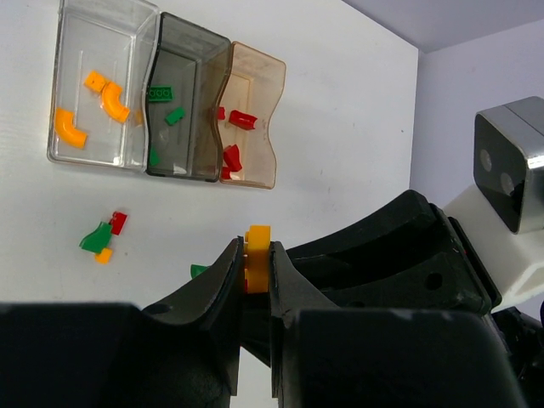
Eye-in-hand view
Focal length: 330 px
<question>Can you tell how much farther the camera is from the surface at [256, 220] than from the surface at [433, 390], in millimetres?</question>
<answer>approx. 457 mm</answer>
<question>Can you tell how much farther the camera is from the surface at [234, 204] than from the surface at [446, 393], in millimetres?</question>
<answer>approx. 431 mm</answer>
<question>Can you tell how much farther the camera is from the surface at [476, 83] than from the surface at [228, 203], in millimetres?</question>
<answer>approx. 222 mm</answer>
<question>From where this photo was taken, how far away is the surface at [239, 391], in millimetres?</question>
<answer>approx. 488 mm</answer>
